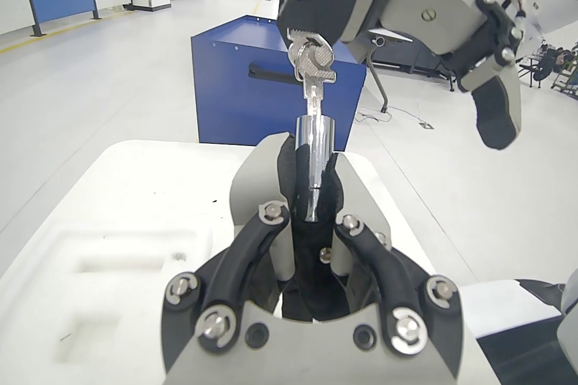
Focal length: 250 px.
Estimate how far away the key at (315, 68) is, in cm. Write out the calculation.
Real span ~ 2.0 cm
Edge pixels: (295, 75), (331, 63)
Apparent span = sqrt((331 - 295)**2 + (75 - 63)**2) = 38 px
Depth = focal length * real span / apparent span = 250 * 2.0 / 38 = 13.2 cm
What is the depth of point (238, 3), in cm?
592.3
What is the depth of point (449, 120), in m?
2.833
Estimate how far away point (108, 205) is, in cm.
39.7
